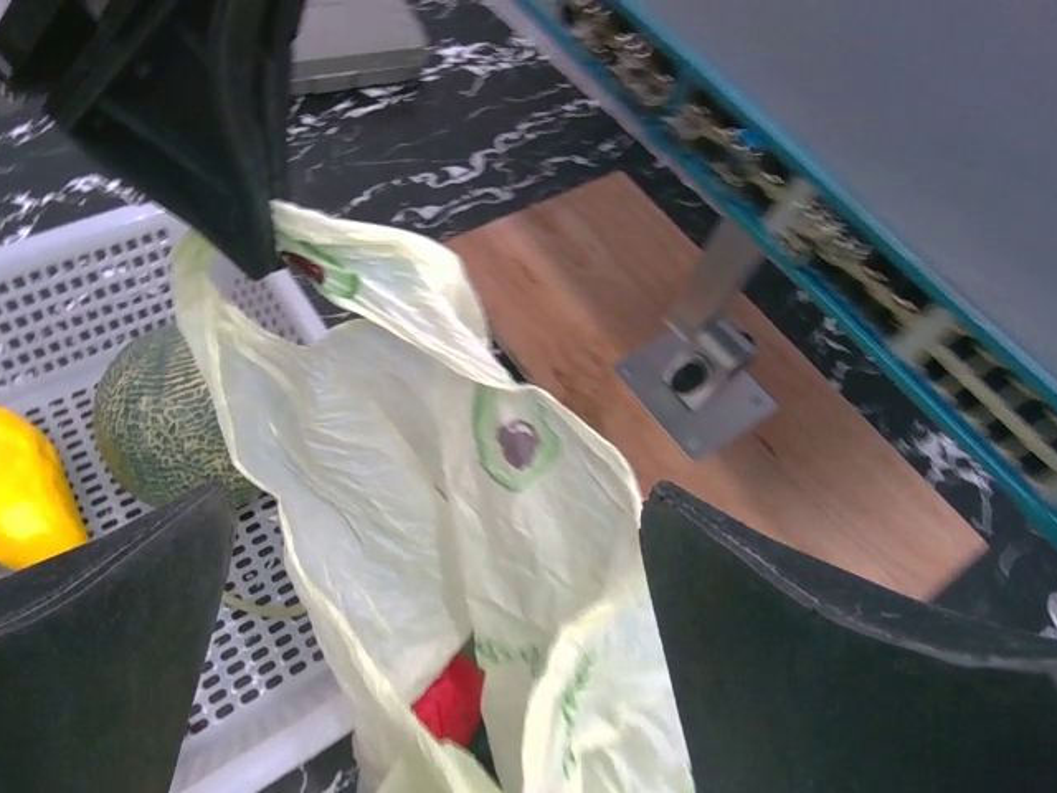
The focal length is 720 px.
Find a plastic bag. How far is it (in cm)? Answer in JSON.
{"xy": [459, 503], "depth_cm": 32.0}
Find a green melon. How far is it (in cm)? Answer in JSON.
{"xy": [162, 446], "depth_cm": 38.3}
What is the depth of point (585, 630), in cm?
27.2
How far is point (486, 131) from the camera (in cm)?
71.3
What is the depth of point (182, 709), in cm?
12.0
